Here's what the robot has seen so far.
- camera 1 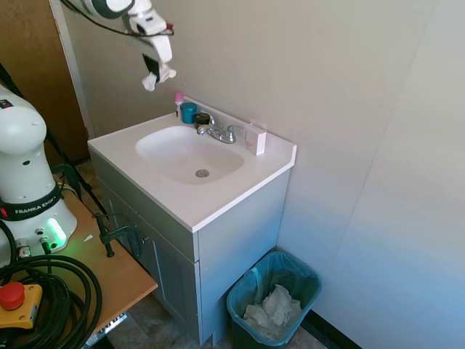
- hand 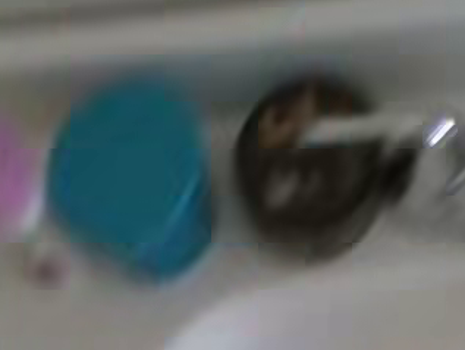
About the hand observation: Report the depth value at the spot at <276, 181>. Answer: 20.0 inches
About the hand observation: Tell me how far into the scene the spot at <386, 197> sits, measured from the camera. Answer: 21.1 inches
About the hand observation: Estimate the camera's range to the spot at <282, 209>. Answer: 19.9 inches
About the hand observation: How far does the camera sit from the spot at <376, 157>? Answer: 20.1 inches
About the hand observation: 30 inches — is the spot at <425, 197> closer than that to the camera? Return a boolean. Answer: true
